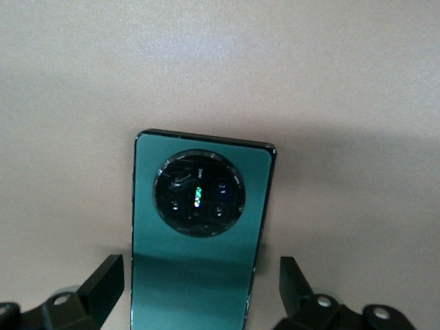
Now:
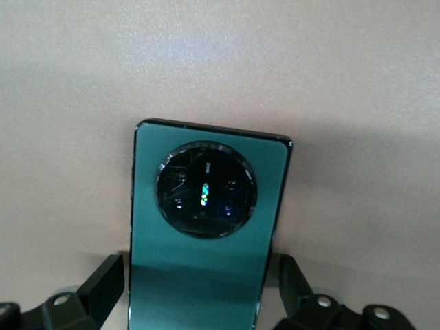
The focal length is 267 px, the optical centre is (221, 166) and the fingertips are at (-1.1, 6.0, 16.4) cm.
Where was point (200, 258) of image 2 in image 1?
[194, 254]
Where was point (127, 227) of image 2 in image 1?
[129, 226]
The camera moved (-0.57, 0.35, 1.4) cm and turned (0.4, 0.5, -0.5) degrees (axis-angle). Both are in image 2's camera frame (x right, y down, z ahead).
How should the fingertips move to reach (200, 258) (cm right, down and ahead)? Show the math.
Match in image 1: (194, 254)
Lens distortion: small
With the camera's turn undone = (194, 254) rotated by (-0.4, -0.5, 0.5) degrees = (191, 256)
Shift in x = 191 − 200 = -9 px, too small to triangulate
Depth by eye ≈ 13.2 cm
Right of the camera = (x − centre x) × depth / focal length = (200 − 221) × 13.2 / 267 = -1.0 cm
Down from the camera = (y − centre y) × depth / focal length = (258 − 166) × 13.2 / 267 = 4.5 cm
Offset = (right, down, depth) − fingertips = (-1.0, 4.5, 13.2) − (-1.1, 6.0, 16.4) = (0.1, -1.5, -3.2) cm
If I closed now, would that point be between the fingertips? maybe
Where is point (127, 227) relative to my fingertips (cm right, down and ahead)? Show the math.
Match in image 1: (129, 226)
Lens distortion: small
With the camera's turn undone = (129, 226) rotated by (-0.4, -0.5, 0.5) degrees = (126, 227)
Shift in x = 126 − 127 = -1 px, too small to triangulate
Depth by eye ≈ 14.4 cm
Right of the camera = (x − centre x) × depth / focal length = (127 − 221) × 14.4 / 267 = -5.1 cm
Down from the camera = (y − centre y) × depth / focal length = (227 − 166) × 14.4 / 267 = 3.3 cm
Offset = (right, down, depth) − fingertips = (-5.1, 3.3, 14.4) − (-1.1, 6.0, 16.4) = (-4.0, -2.7, -2.0) cm
If I closed now, would that point be between the fingertips? no
